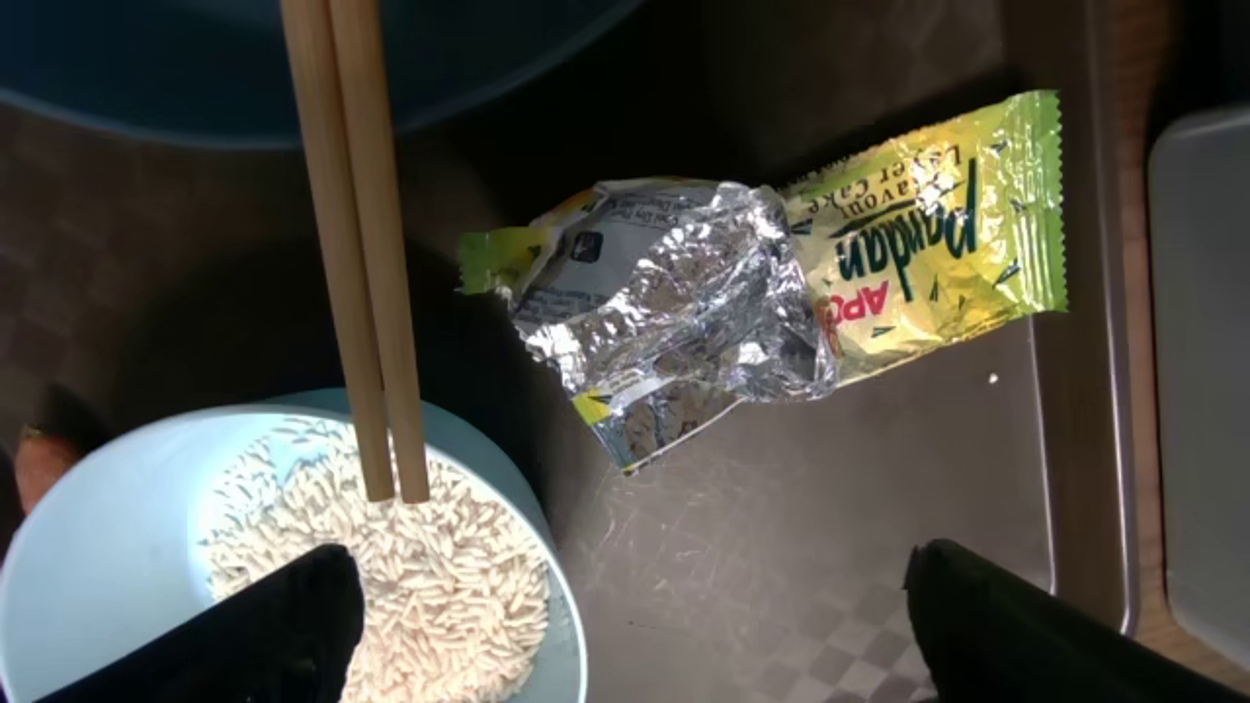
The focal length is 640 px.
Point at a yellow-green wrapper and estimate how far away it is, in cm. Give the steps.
Pixel: (926, 221)
Endpoints: (912, 133), (980, 333)
Span in the image = √((980 − 912)² + (333 − 133)²) = 211 px
True span ≈ 5.4 cm
Depth = focal length × true span ÷ span in the image = 640 × 5.4 ÷ 211 = 16.4 cm
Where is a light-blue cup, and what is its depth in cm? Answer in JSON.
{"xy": [106, 575], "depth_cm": 14.4}
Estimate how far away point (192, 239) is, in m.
0.153
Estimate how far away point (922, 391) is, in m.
0.175
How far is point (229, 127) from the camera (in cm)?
10.5
